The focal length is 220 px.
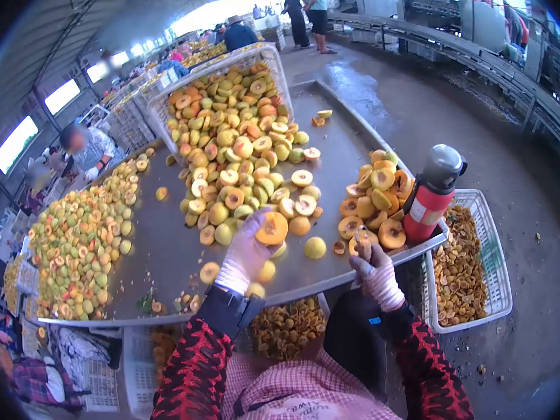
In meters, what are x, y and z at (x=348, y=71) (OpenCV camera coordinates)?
(0.761, -1.582, 1.993)

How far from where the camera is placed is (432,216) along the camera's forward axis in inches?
14.46

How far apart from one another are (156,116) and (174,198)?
0.367 m

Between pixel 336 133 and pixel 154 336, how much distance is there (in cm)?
125.8

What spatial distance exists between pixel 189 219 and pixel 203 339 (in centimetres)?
49.9

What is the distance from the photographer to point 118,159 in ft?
4.588

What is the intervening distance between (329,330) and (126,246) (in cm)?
82.6

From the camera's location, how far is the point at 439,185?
1.031 ft

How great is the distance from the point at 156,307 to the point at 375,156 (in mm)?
823

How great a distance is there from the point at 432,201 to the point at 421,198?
0.080 feet

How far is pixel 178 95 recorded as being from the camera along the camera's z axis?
77.4 centimetres

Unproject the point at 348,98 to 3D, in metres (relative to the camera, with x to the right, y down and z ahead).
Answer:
(0.592, -0.984, 1.646)

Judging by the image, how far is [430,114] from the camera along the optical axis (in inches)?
57.57

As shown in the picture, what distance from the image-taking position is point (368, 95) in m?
1.616

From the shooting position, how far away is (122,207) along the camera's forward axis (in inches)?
34.90

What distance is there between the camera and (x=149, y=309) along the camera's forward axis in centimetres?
53.9

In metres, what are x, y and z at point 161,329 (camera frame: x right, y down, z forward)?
(-0.554, 0.541, 0.773)

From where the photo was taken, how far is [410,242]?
18.25 inches
